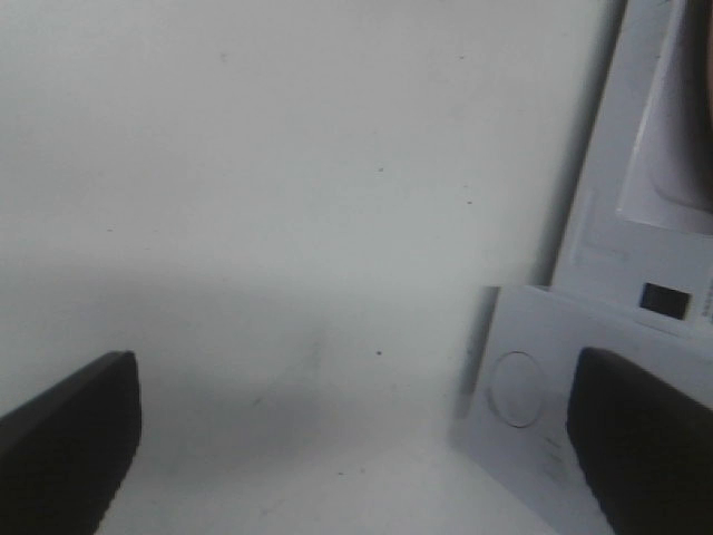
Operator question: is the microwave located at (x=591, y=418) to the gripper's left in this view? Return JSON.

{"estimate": false}

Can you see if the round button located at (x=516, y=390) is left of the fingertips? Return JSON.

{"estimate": false}

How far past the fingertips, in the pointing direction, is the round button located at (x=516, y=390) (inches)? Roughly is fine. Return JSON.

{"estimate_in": 5}

